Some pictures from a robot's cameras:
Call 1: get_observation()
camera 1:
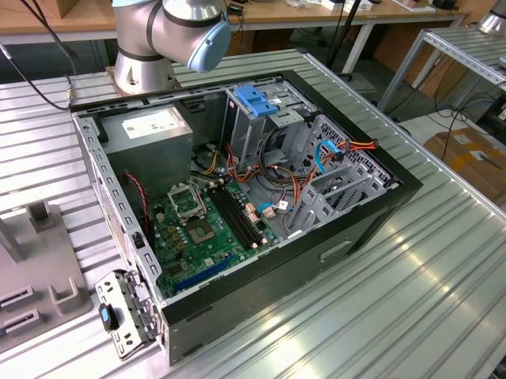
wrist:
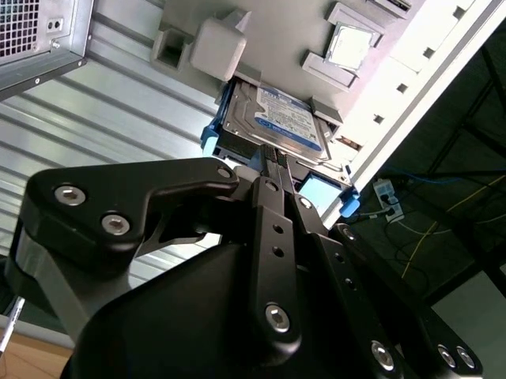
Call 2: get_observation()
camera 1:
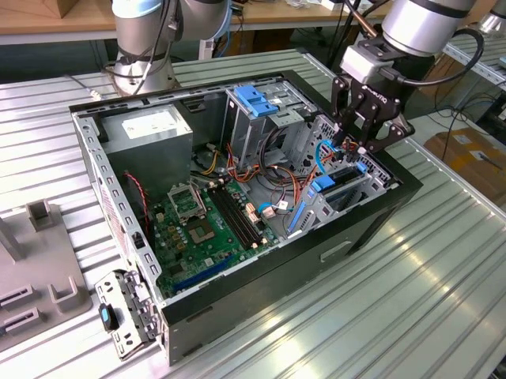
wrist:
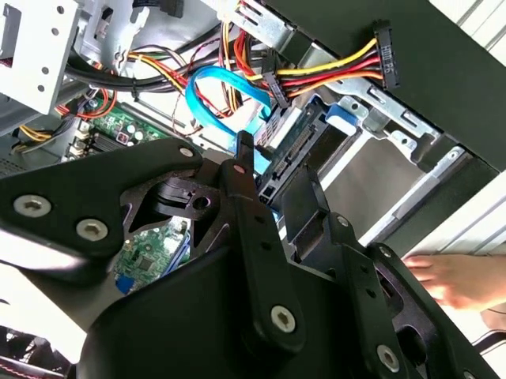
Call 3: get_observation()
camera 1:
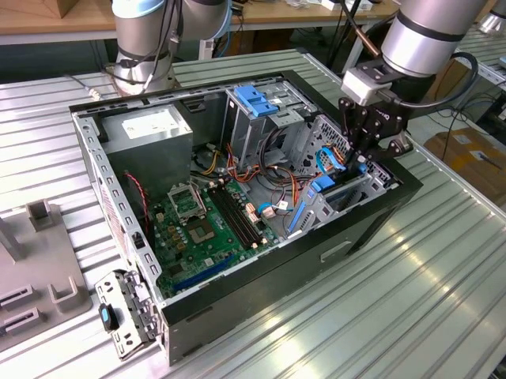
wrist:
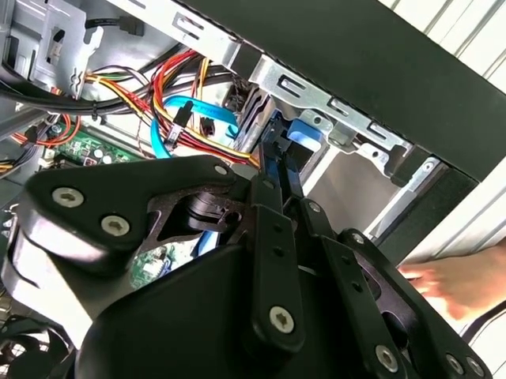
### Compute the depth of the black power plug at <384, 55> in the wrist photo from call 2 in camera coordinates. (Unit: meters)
0.119 m

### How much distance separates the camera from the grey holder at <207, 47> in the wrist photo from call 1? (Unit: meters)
0.186 m

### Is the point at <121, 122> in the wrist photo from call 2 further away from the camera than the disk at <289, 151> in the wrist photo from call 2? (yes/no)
yes

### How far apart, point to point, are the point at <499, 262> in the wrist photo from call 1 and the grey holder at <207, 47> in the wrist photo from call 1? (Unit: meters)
1.600 m

